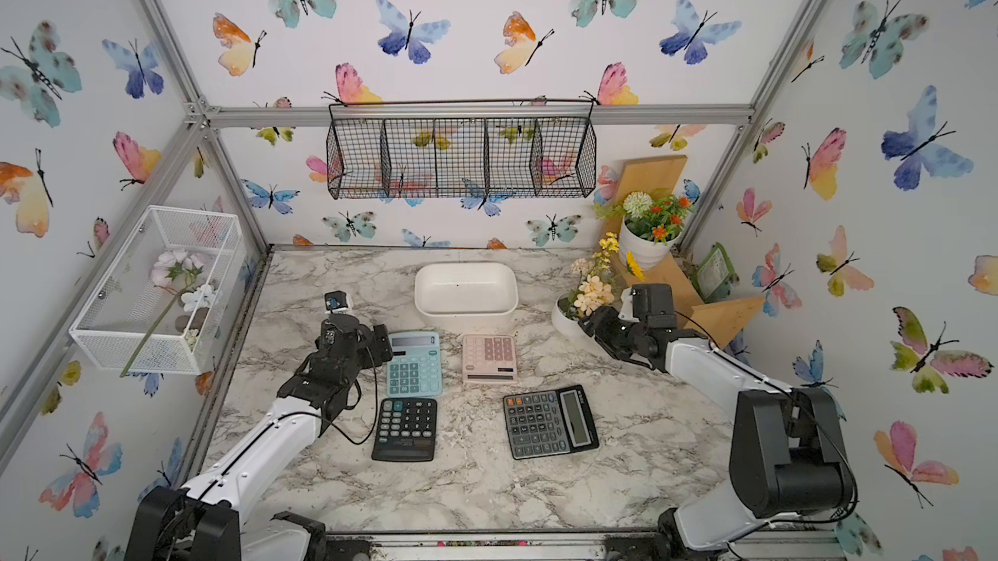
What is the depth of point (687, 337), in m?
0.670
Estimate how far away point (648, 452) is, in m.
0.878
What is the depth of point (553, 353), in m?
1.025
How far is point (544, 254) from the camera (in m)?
1.227
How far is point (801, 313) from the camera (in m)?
0.858
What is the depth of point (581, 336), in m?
1.040
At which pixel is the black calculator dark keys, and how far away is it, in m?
(404, 429), 0.882 m
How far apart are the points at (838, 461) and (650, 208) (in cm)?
65.4
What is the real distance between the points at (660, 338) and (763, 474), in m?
0.261
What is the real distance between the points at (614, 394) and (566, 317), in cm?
19.4
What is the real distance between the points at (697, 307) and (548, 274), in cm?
40.7
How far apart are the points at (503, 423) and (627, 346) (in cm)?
29.2
